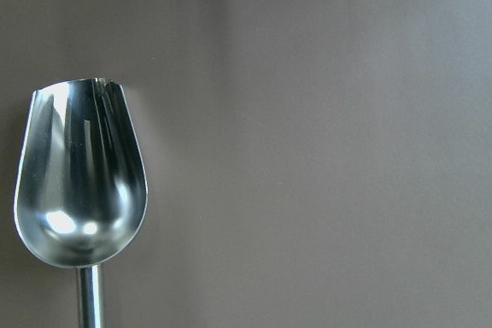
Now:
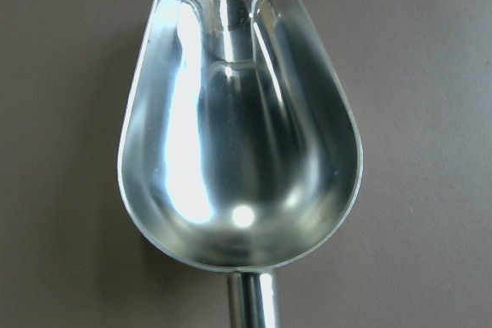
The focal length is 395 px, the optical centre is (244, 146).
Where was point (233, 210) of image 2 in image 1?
[85, 225]
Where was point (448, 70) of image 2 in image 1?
[232, 129]
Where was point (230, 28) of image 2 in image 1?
[84, 110]
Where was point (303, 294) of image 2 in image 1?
[136, 264]
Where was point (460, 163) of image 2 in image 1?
[233, 189]
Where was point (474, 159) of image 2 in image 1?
[241, 186]
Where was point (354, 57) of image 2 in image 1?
[173, 120]
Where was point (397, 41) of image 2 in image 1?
[201, 109]
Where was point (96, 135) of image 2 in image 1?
[8, 172]
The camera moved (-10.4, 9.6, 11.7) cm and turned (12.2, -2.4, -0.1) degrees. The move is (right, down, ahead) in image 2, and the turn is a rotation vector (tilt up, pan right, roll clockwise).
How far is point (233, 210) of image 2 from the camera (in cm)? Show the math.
Match in image 1: (85, 225)
Lens distortion: small
With the camera's turn undone = (85, 225) rotated by (-12.2, 2.4, 0.1) degrees = (94, 315)
Parallax in x = 94 - 233 = -139 px
Pixels from centre = 94 - 244 = -150 px
Depth = (focal length · move right - pixels from centre · move ahead) / parallax = (395 · (-10.4) - (-150) · 11.7) / (-139) = (-4108 - (-1755)) / (-139) = -2353 / (-139) = 16.9 cm
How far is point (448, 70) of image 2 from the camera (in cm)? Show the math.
Match in image 1: (232, 129)
Lens distortion: small
With the camera's turn undone = (232, 129) rotated by (-12.2, 2.4, 0.1) degrees = (249, 214)
Parallax in x = 249 - 448 = -199 px
Pixels from centre = 249 - 244 = 5 px
Depth = (focal length · move right - pixels from centre · move ahead) / parallax = (395 · (-10.4) - 5 · 11.7) / (-199) = (-4108 - 58.5) / (-199) = -4166.5 / (-199) = 20.9 cm
